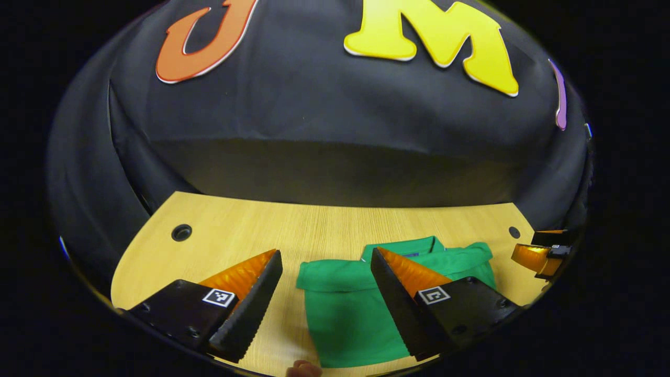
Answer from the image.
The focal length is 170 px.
Q1. Estimate the distance that separates the spot at pixel [358, 277] and the spot at pixel [259, 307]. Give it in metres.
A1. 0.190

Q2. farther from camera: the spot at pixel [358, 277] or the spot at pixel [259, 307]?
A2. spot at pixel [358, 277]

